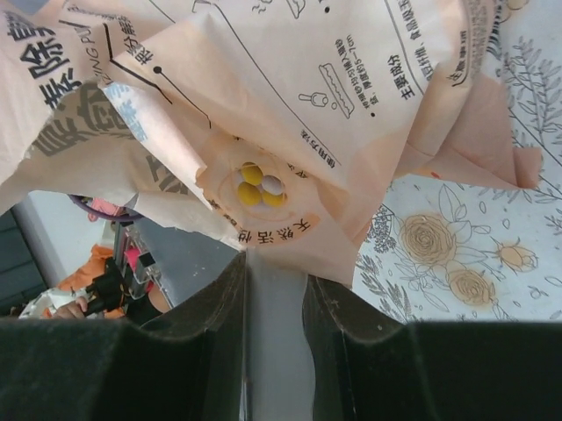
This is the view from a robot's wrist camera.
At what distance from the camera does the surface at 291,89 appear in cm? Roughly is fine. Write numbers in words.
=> twelve centimetres
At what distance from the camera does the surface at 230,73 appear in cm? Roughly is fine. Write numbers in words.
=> eleven centimetres
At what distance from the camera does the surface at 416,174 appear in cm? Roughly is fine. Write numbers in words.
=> twenty-three centimetres
